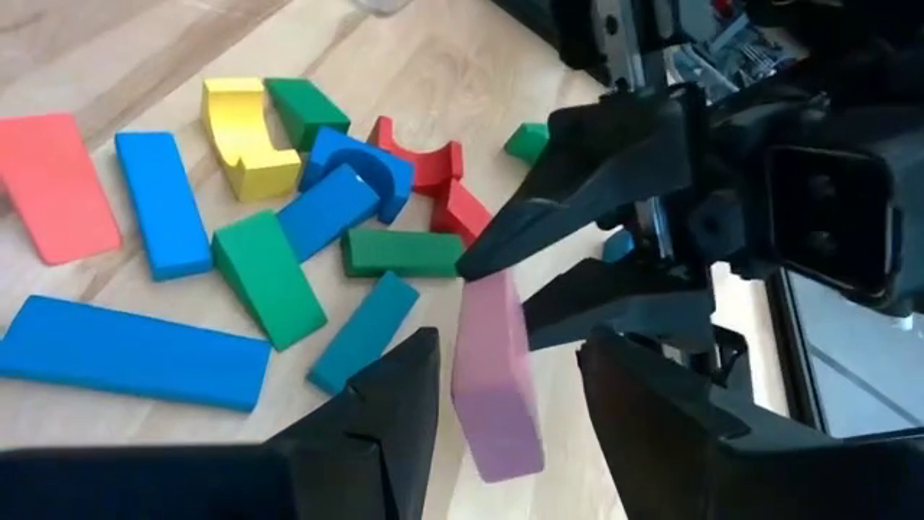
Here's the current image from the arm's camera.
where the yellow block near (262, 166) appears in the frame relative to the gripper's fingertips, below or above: above
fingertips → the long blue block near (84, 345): 170 mm
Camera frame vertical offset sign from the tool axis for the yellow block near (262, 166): up
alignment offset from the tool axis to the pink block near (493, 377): left 5 mm, then down 4 mm
